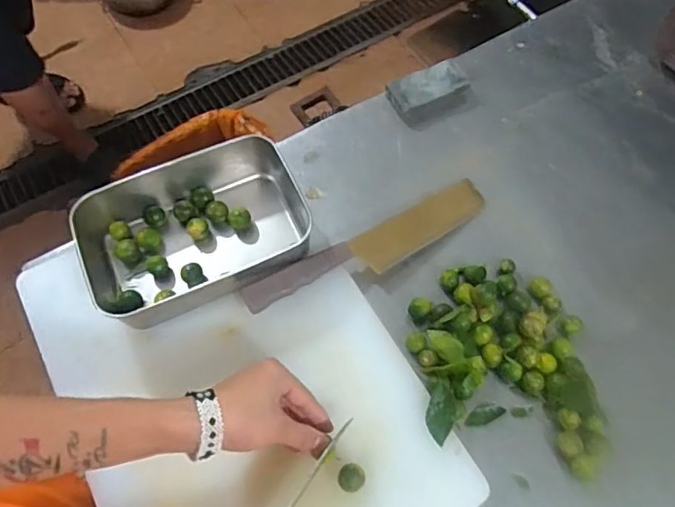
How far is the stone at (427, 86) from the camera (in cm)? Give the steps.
Endpoints: (389, 100), (464, 72)
True size ≈ 10.4 cm
Size in the image = √((464 - 389)² + (100 - 72)²) = 80 px
Focal length ≈ 540 px
Distance = focal length × true size / size in the image = 540 × 10.4 / 80 = 70.2 cm
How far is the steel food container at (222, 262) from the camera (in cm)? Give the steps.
Endpoints: (82, 274), (297, 188)
True size ≈ 24.5 cm
Size in the image = √((297 - 82)² + (274 - 188)²) = 232 px
Distance = focal length × true size / size in the image = 540 × 24.5 / 232 = 57.0 cm
